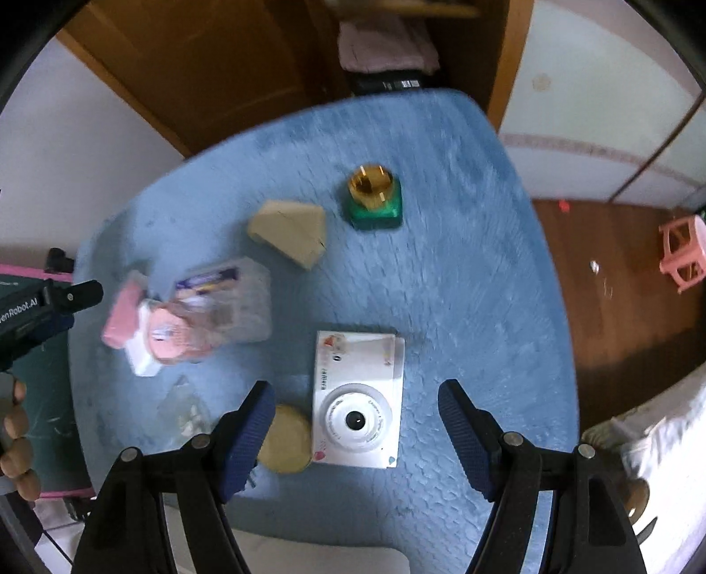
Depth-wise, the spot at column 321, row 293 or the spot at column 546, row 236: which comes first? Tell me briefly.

The spot at column 321, row 293, I think.

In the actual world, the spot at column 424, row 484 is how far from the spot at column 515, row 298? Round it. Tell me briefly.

Around 15 cm, point to point.

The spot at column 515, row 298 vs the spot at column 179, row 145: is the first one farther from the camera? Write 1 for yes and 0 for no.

0

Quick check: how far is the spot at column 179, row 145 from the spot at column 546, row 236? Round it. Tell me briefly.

Straight line: 169 cm.

